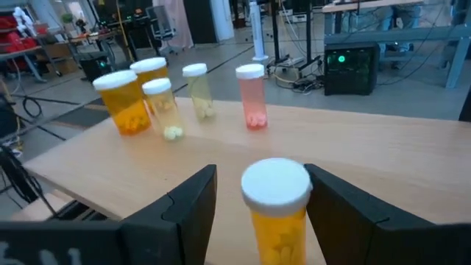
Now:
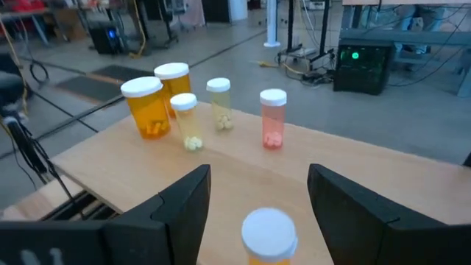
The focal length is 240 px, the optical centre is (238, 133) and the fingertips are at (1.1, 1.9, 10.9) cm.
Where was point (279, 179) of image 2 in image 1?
[265, 155]
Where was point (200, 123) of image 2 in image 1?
[181, 115]
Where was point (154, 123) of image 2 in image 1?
[132, 118]
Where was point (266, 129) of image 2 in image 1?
[248, 110]
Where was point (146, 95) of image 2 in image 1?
[120, 86]
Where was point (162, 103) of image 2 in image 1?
[141, 102]
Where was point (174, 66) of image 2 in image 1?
[151, 61]
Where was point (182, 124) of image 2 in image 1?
[160, 116]
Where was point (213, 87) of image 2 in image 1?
[188, 72]
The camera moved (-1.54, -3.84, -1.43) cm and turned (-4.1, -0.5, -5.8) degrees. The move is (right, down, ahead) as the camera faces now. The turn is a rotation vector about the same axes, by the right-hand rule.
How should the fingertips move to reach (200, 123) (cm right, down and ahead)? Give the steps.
Match in image 1: (181, 115)
Lens distortion: small
Without the rotation = (181, 115) rotated by (4.1, 0.5, 5.8) degrees = (186, 92)
Shift in y = 92 − 123 = -31 px
Pixels from centre = 92 − 133 = -41 px
Depth = (focal length × move down − pixels from centre × move ahead) ÷ shift = (240 × (-3.84) − (-41) × (-1.43)) ÷ (-31) = (-921.6 − 58.63) ÷ (-31) = -980.23 ÷ (-31) = 31.6 cm
Right of the camera = (x − centre x) × depth ÷ focal length = (200 − 238) × 31.6 ÷ 240 = -5.0 cm
Down from the camera = (y − centre y) × depth ÷ focal length = (123 − 133) × 31.6 ÷ 240 = -1.3 cm
From the fingertips = (right, down, depth) − fingertips = (-5.0, -1.3, 31.6) − (1.1, 1.9, 10.9) = (-6.1, -3.2, 20.7) cm
Between the fingers? no
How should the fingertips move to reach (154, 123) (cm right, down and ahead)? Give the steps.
Match in image 1: (132, 118)
Lens distortion: small
Without the rotation = (132, 118) rotated by (4.1, 0.5, 5.8) degrees = (137, 90)
Shift in y = 90 − 123 = -33 px
Pixels from centre = 90 − 133 = -43 px
Depth = (focal length × move down − pixels from centre × move ahead) ÷ shift = (240 × (-3.84) − (-43) × (-1.43)) ÷ (-33) = (-921.6 − 61.49) ÷ (-33) = -983.09 ÷ (-33) = 29.8 cm
Right of the camera = (x − centre x) × depth ÷ focal length = (154 − 238) × 29.8 ÷ 240 = -10.4 cm
Down from the camera = (y − centre y) × depth ÷ focal length = (123 − 133) × 29.8 ÷ 240 = -1.2 cm
From the fingertips = (right, down, depth) − fingertips = (-10.4, -1.2, 29.8) − (1.1, 1.9, 10.9) = (-11.5, -3.1, 18.9) cm
Between the fingers? no
